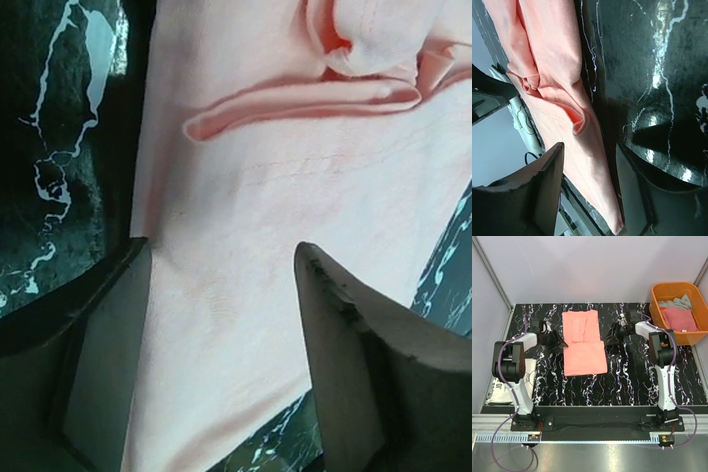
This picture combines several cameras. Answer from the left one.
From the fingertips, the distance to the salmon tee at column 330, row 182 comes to 2.6 inches.
